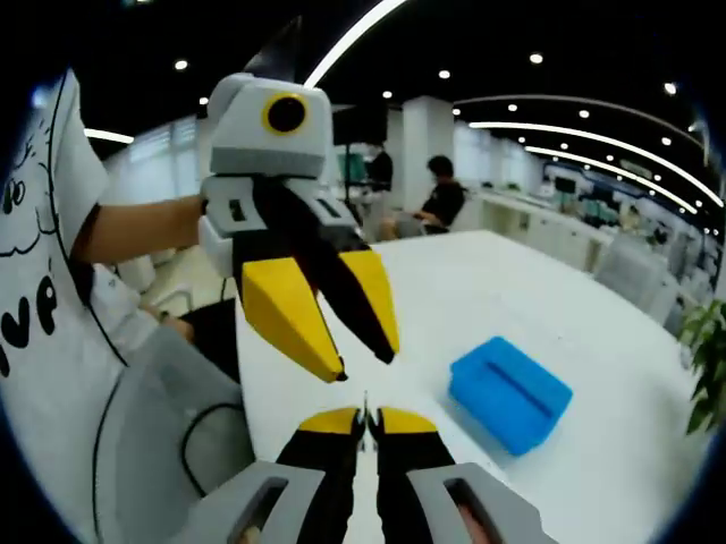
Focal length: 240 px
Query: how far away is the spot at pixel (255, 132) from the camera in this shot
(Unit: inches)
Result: Approx. 4.1 in
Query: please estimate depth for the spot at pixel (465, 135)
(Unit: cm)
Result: Approx. 374.7 cm
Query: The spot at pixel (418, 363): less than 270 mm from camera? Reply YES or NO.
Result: NO
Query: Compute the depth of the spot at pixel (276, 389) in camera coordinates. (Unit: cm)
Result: Approx. 32.6 cm
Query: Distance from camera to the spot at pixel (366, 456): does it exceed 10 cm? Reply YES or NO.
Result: YES
